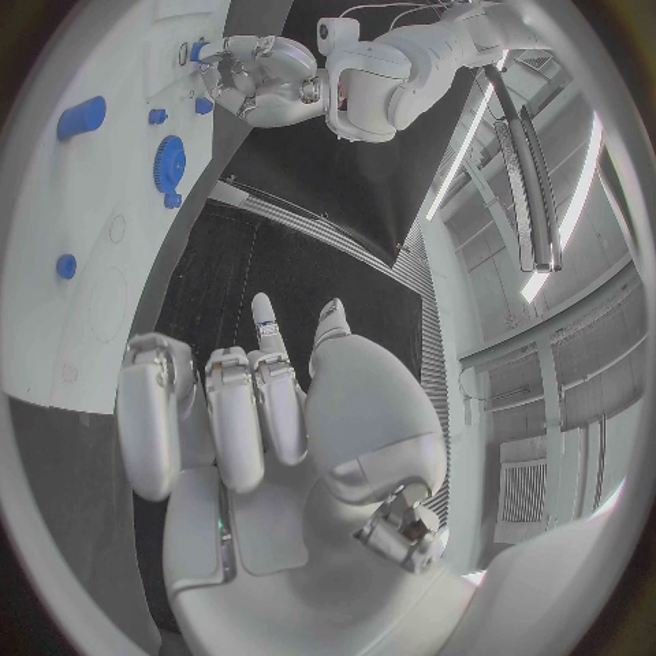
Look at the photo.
From this vantage point, how far off is the spot at pixel (309, 217)?
Options: 60cm | 101cm

101cm

So is the spot at pixel (436, 219) further from the camera than 84cm, would you say?
Options: Yes | No

Yes

I'd like the distance from the camera to the spot at pixel (461, 215).
Options: 145cm | 209cm

209cm

The spot at pixel (399, 207) is how far from the camera?
Options: 153cm | 103cm | 227cm

103cm

From the spot at pixel (401, 207), how far is the spot at pixel (436, 219)?
Options: 322cm | 74cm | 154cm | 36cm

154cm

does the spot at pixel (293, 134) sit further than 200cm away from the lens
Options: No | Yes

No

